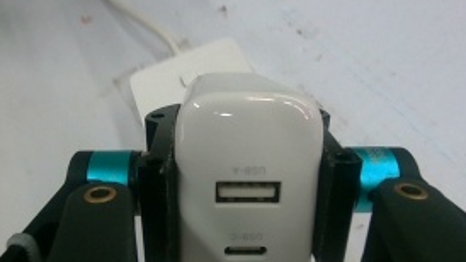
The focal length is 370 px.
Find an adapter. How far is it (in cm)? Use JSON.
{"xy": [250, 125], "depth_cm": 8.5}
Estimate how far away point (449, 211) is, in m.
0.072
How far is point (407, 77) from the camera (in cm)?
26.8
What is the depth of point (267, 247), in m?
0.094
